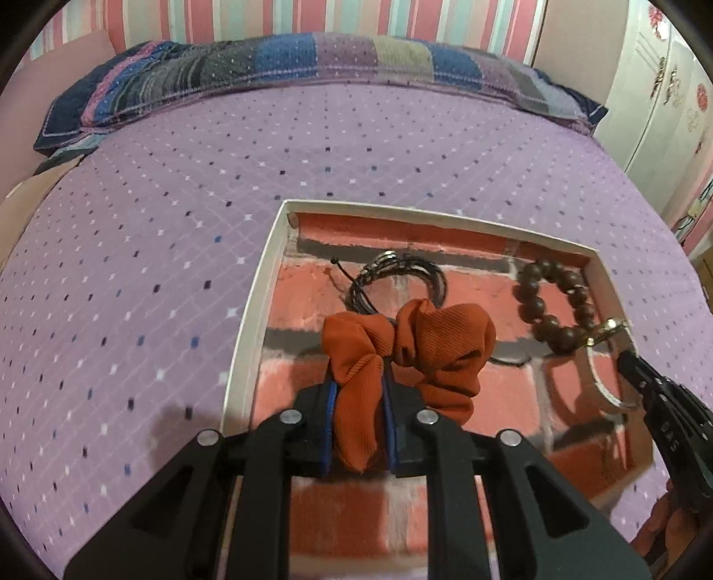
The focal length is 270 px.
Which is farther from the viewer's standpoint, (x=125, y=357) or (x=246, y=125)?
(x=246, y=125)

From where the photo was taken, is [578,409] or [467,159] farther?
[467,159]

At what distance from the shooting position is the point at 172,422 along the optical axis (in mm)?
137

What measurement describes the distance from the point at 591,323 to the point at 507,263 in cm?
10.4

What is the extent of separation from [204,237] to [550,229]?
0.390m

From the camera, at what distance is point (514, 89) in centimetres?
61.0

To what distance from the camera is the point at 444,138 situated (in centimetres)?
38.7

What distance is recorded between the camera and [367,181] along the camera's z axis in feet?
0.931

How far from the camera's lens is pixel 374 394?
0.091 meters

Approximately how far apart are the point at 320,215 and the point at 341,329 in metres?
0.131

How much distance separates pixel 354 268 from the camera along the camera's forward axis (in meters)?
0.213

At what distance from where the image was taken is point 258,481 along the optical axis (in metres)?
0.049

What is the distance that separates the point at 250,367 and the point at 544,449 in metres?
0.210

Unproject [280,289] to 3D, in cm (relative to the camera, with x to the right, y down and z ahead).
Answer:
(-5.7, -0.2, 19.8)

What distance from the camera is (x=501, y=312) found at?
0.663ft

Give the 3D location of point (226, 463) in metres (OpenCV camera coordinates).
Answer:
(-0.036, 0.047, 0.059)

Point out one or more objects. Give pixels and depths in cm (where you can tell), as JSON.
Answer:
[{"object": "black cord bracelet", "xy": [400, 271]}, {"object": "white wardrobe", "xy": [669, 89]}, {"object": "white-rimmed tray", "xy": [250, 321], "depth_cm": 15.3}, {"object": "purple dotted bedspread", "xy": [155, 267], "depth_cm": 20.6}, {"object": "brown bead bracelet", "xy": [557, 302]}, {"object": "orange scrunchie", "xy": [428, 352], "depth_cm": 10.4}]

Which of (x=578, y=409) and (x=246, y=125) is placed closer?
(x=578, y=409)
